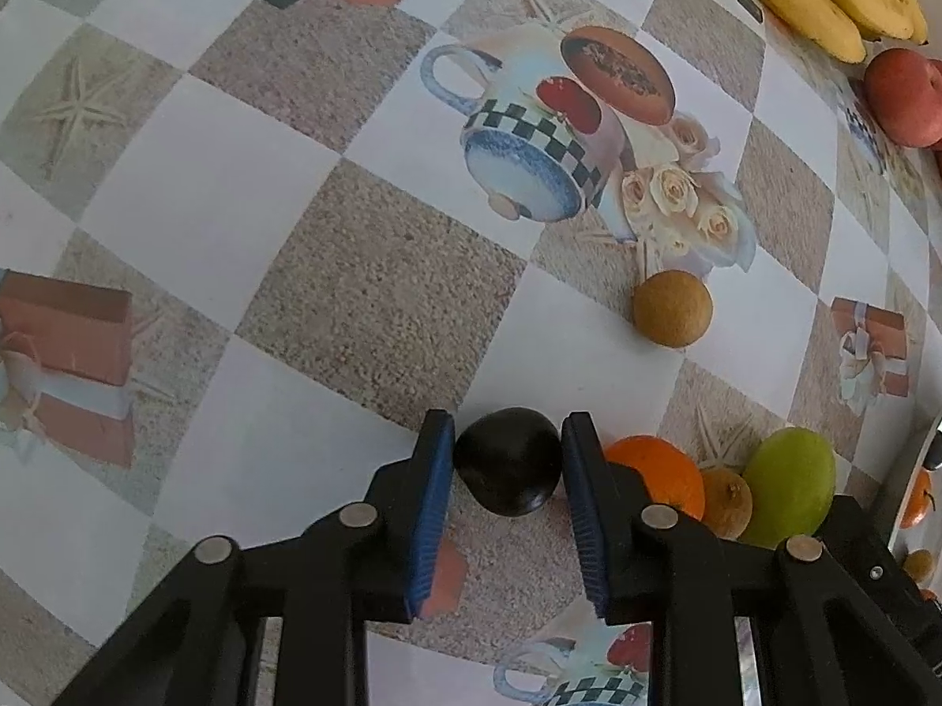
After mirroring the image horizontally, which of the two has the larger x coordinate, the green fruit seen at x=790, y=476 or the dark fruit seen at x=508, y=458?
the dark fruit
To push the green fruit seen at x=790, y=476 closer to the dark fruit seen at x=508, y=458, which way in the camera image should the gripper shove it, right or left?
left
